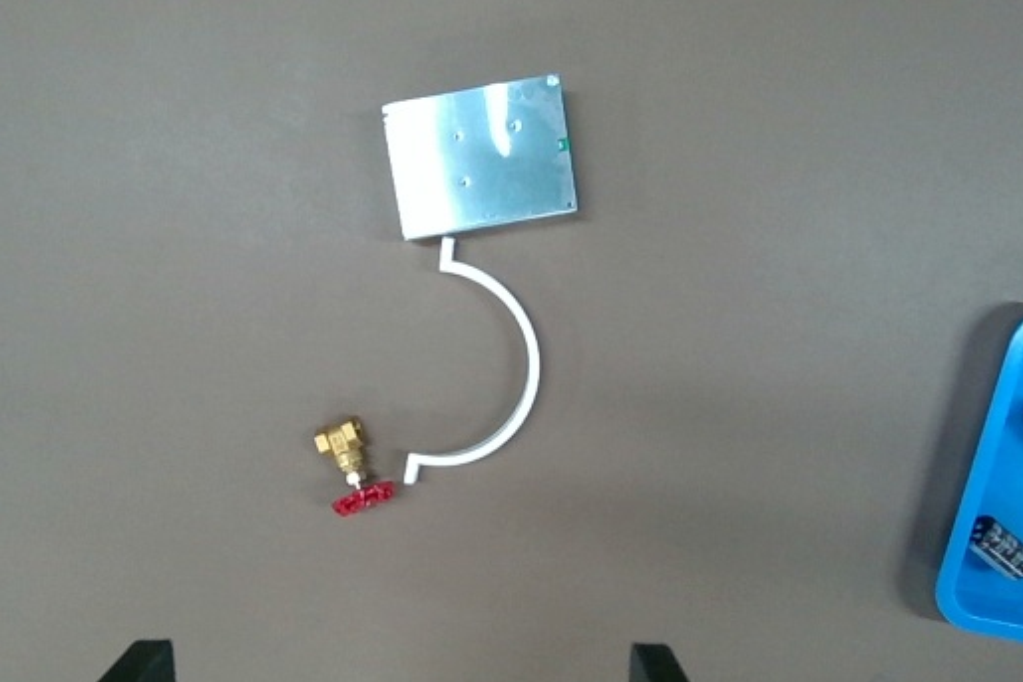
Is the white curved bracket down or up from the silver plate located at x=480, y=156 as it appears in the image?
Answer:
down
Please say whether the silver plate located at x=480, y=156 is too wide for gripper fingers that open to 4 inches.
Answer:
Yep.
